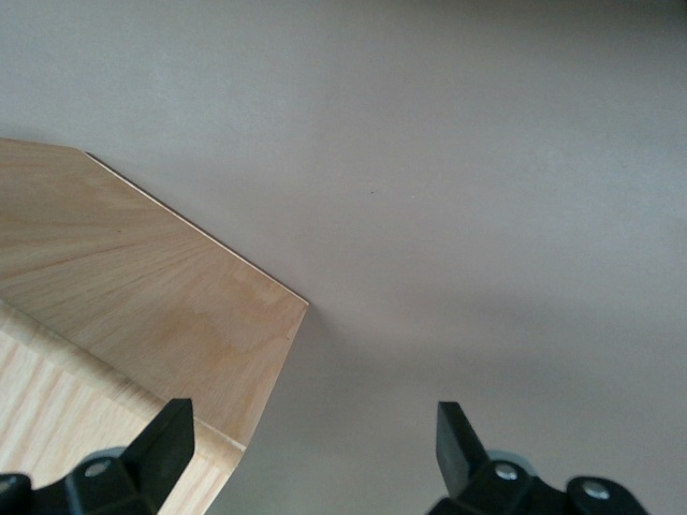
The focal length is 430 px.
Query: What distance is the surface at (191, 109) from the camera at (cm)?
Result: About 50.4cm
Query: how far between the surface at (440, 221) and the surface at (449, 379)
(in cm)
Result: About 21.4cm
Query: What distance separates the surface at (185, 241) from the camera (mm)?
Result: About 489mm
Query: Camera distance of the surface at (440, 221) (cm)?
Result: About 51.4cm
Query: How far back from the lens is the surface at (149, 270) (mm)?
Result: About 376mm
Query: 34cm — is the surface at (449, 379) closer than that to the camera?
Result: No
